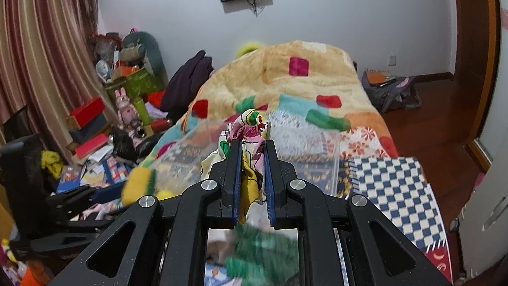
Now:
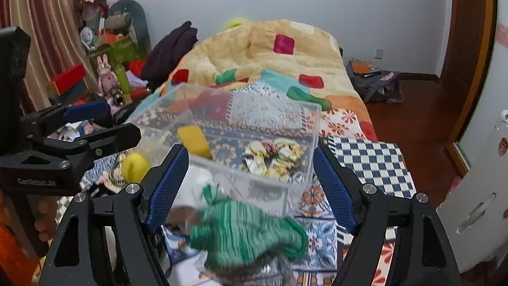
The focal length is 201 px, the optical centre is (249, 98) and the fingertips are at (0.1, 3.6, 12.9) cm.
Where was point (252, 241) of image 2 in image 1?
[281, 267]
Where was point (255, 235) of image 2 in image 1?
[284, 261]
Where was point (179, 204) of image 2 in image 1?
[213, 239]
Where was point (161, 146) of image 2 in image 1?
[190, 182]
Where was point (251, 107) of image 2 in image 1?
[273, 136]
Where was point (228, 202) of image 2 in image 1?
[258, 234]
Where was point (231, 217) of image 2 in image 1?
[262, 247]
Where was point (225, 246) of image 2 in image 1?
[258, 272]
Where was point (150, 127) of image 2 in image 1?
[177, 163]
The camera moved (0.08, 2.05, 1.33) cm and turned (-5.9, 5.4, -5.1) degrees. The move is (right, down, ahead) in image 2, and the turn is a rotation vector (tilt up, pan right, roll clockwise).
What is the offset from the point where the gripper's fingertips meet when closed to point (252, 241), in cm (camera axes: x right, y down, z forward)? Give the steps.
Same point in image 1: (281, 267)
Lens distortion: too large to triangulate
Depth ~ 12.2 cm
Right of the camera ~ 0.2 cm
Down from the camera ~ 10.7 cm
Offset = (right, down, depth) - fingertips = (0.2, 10.7, 12.2) - (0.1, 3.6, 12.9) = (0.1, 7.1, -0.7) cm
Between the fingers? no
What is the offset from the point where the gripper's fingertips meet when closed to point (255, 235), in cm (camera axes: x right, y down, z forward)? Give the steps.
Same point in image 1: (284, 261)
Lens distortion: too large to triangulate
Depth ~ 12.9 cm
Right of the camera ~ 0.5 cm
Down from the camera ~ 10.6 cm
Offset = (right, down, depth) - fingertips = (0.5, 10.6, 12.9) - (0.1, 3.6, 12.9) = (0.4, 7.0, 0.0) cm
Between the fingers? no
